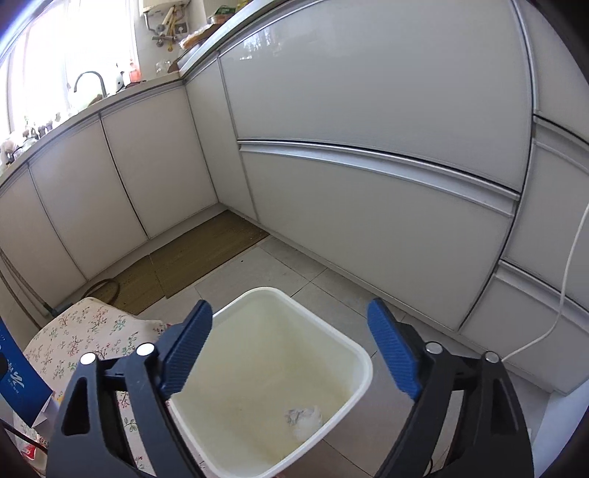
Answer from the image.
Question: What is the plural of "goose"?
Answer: Geese

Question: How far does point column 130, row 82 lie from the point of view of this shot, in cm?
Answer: roughly 84.1 cm

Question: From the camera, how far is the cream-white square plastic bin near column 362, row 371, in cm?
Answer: roughly 20.8 cm

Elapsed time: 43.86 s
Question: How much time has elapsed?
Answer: The elapsed time is 43.86 s.

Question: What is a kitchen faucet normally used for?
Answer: It is used to supply water for washing and cooking.

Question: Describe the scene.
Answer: This is a tilted view of a kitchen with pale glossy cabinets, a grey tiled floor and a brown mat. Two black and blue gripper fingers are in the foreground, with an off-white plastic container between them holding a crumpled piece of clear material. A patterned cloth and part of a blue object are at the left, and a bright window is at the top left.

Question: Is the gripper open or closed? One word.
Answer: Open

